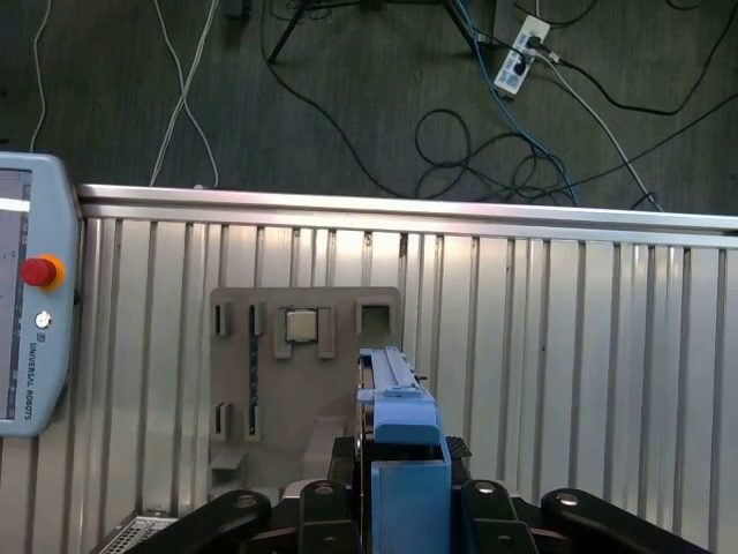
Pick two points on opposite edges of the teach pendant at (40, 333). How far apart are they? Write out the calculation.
Real size ≈ 29.2 cm
Edge pixels: (40, 155), (40, 433)
Size in pixels = 433 - 155 = 278 px
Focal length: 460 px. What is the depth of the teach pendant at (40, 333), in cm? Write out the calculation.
Depth = focal length × real size / size in pixels = 460 × 29.2 / 278 = 48.3 cm
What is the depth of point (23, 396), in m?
0.471
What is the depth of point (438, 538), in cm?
12.0
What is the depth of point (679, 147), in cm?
137.0
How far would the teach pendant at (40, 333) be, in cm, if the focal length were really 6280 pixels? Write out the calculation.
Depth = focal length × real size / size in pixels = 6280 × 29.2 / 278 = 659.6 cm
